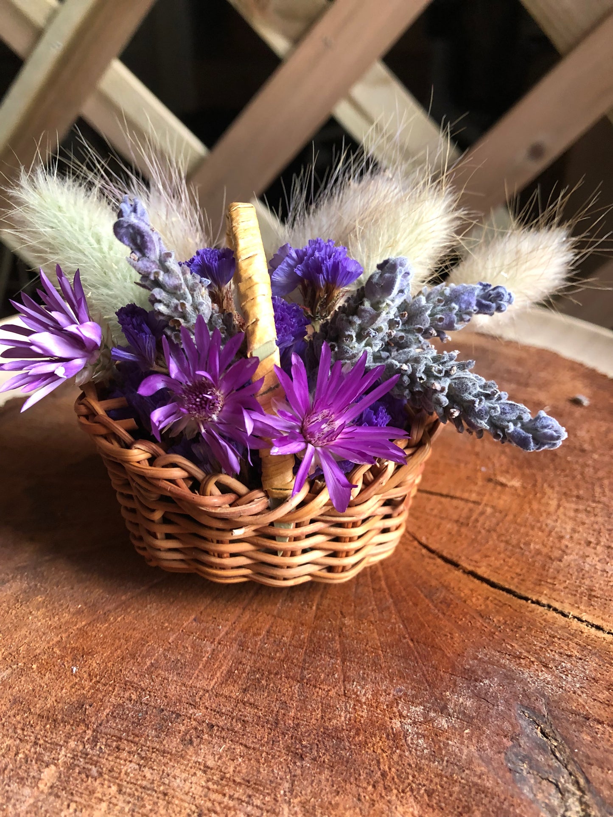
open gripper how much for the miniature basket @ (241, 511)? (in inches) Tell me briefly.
2.9 inches, roughly.
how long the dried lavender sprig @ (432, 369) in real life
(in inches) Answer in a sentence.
I make the dried lavender sprig @ (432, 369) about 2.1 inches.
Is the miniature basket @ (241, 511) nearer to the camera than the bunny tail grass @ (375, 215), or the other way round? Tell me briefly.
The miniature basket.
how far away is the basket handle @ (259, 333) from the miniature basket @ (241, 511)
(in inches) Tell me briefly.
About 1.5 inches.
